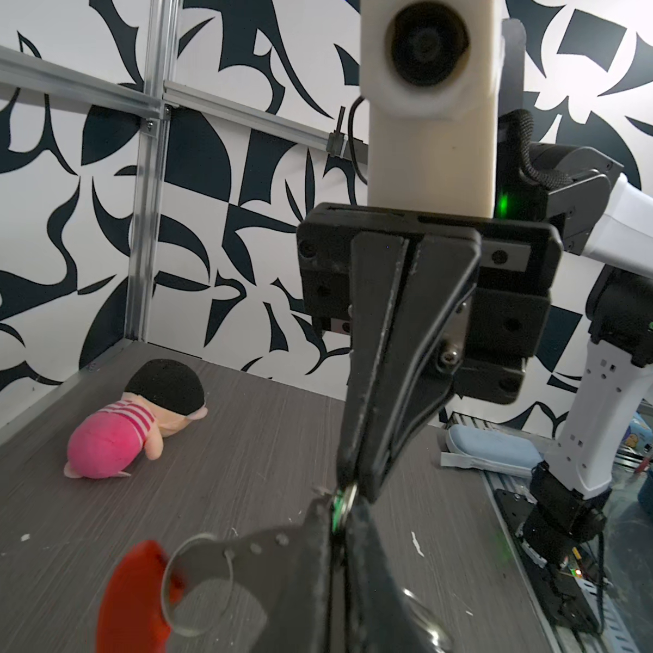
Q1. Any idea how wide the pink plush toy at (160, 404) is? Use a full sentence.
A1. The breadth of the pink plush toy at (160, 404) is about 9.1 centimeters.

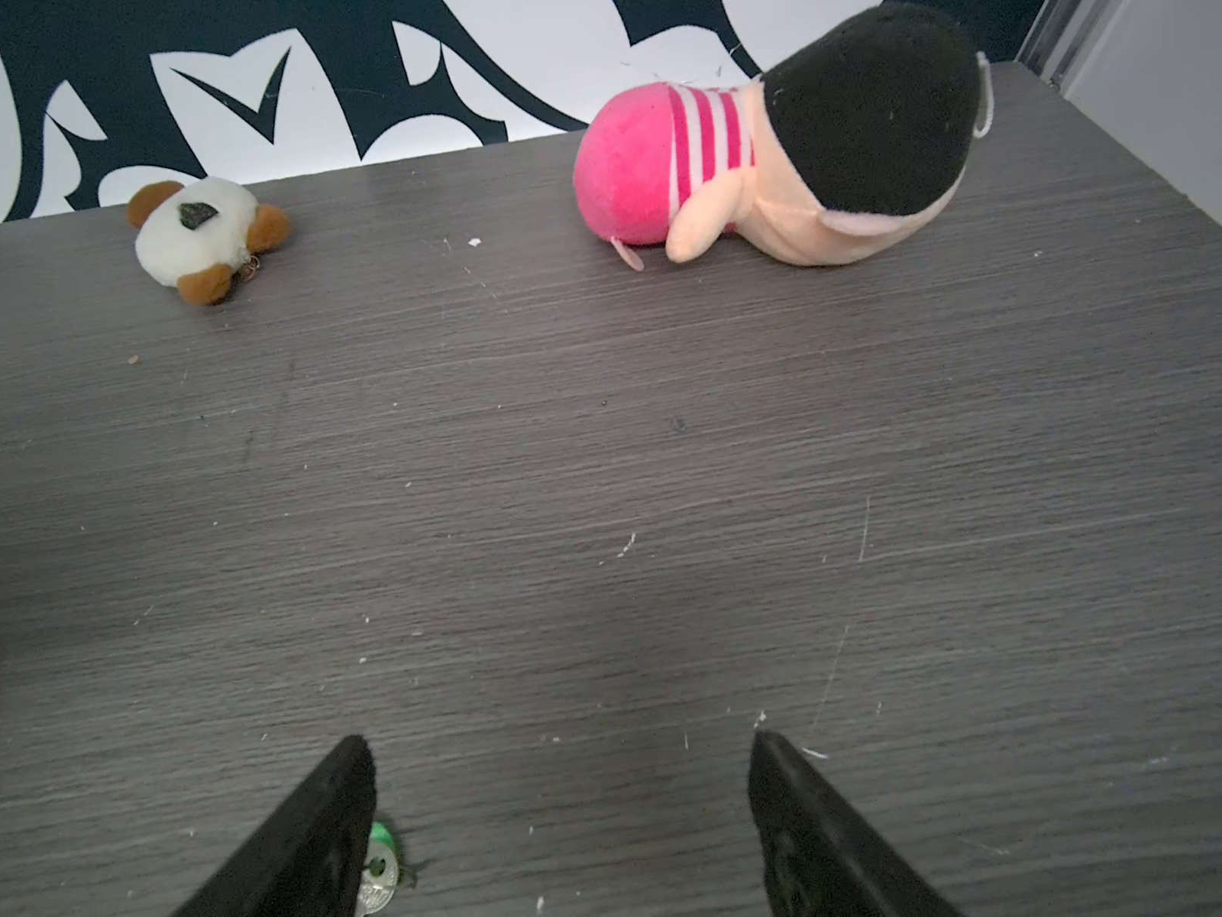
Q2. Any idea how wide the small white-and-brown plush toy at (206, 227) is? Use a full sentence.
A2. The breadth of the small white-and-brown plush toy at (206, 227) is about 9.3 centimeters.

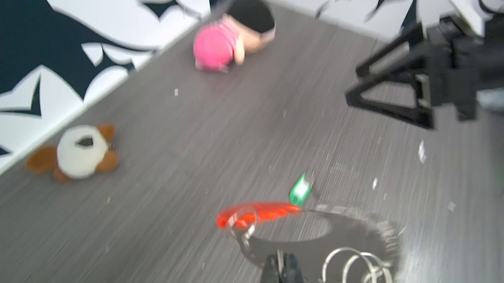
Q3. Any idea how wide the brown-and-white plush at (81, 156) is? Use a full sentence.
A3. The breadth of the brown-and-white plush at (81, 156) is about 7.4 centimeters.

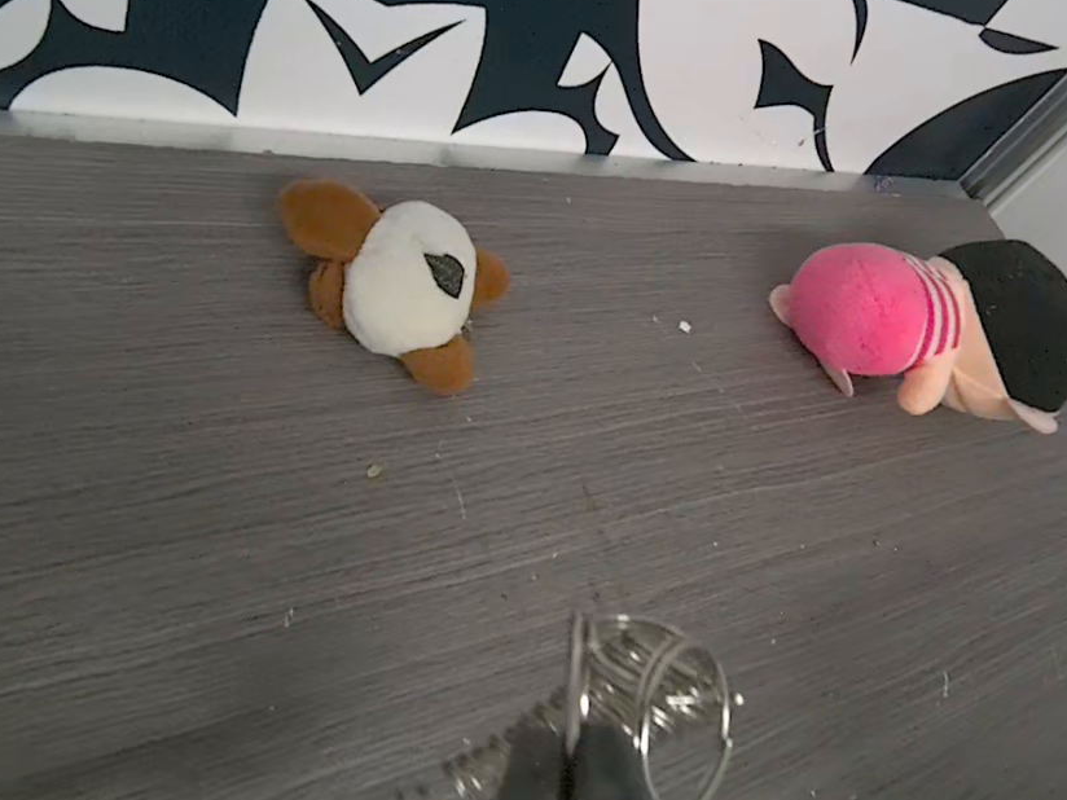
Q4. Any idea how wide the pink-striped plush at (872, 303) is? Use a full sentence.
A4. The breadth of the pink-striped plush at (872, 303) is about 9.6 centimeters.

